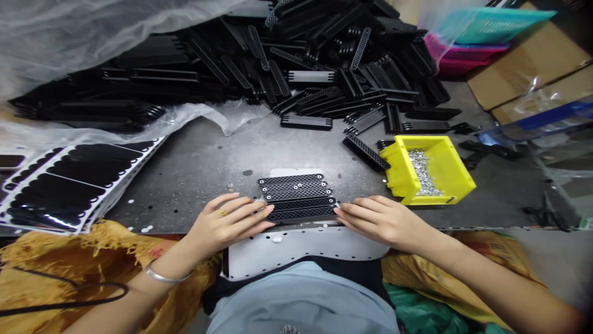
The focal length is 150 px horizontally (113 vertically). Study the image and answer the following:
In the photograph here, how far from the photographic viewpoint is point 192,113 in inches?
11.61

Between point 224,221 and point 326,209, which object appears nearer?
point 224,221

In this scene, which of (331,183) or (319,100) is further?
(319,100)

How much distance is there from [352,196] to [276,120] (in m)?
0.312

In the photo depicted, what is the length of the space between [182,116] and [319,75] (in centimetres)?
36.8

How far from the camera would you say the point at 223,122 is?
34.0 cm

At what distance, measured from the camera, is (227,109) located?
387 millimetres

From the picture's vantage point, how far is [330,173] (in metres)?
0.341

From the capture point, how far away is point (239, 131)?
0.373 meters

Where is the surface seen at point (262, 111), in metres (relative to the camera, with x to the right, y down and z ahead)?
(-0.078, -0.202, 0.398)

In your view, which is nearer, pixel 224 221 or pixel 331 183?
pixel 224 221

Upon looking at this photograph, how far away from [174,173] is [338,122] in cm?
43.1

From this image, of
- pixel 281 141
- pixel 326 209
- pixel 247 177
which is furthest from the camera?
pixel 281 141

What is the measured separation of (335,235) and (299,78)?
1.681 ft

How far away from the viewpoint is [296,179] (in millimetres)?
295

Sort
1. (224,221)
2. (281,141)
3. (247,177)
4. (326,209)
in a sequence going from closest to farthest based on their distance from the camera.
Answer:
(224,221) → (326,209) → (247,177) → (281,141)

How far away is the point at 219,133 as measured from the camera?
36.3 cm

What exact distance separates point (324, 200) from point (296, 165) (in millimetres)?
120

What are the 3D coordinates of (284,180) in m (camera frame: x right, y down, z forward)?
(-0.013, 0.032, 0.292)

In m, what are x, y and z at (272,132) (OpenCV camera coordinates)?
(-0.047, -0.118, 0.376)

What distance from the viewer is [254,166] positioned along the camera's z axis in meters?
0.336

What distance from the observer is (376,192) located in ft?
1.082

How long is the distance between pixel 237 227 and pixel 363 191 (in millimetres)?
268
